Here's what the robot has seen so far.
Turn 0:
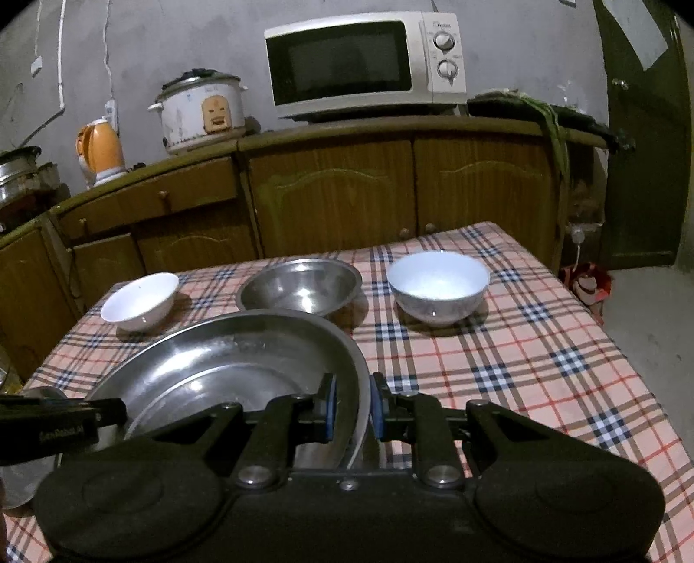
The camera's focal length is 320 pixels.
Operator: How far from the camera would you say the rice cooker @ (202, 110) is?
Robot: The depth is 71.8 centimetres.
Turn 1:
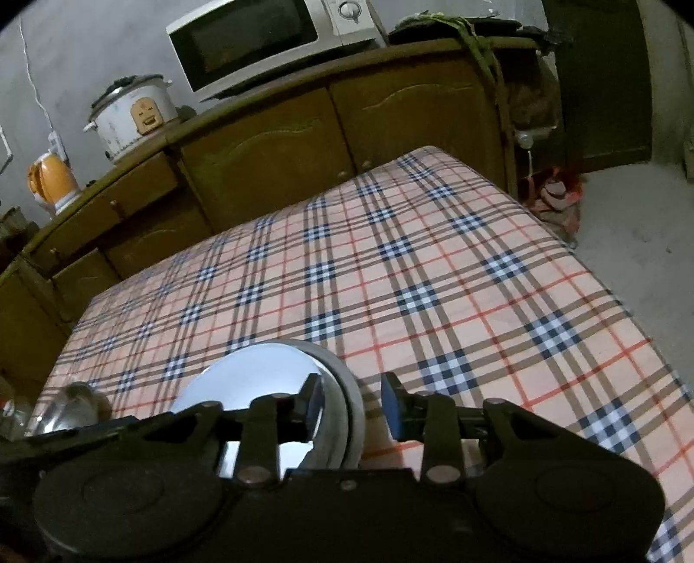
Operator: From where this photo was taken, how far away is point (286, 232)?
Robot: 50.9 centimetres, roughly.
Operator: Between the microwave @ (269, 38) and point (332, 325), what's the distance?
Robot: Close to 67.4 centimetres.
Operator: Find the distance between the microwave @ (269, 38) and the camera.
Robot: About 53.3 centimetres.
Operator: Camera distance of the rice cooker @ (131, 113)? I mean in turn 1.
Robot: 64.6 centimetres, roughly.
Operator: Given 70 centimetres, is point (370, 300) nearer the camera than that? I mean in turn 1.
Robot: yes
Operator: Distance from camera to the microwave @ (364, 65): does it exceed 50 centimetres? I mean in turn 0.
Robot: yes
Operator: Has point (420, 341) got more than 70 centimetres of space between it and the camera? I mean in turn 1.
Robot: no
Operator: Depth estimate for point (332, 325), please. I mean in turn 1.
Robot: 33.3 centimetres or so.
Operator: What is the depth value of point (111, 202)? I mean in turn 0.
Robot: Maybe 68.7 centimetres.
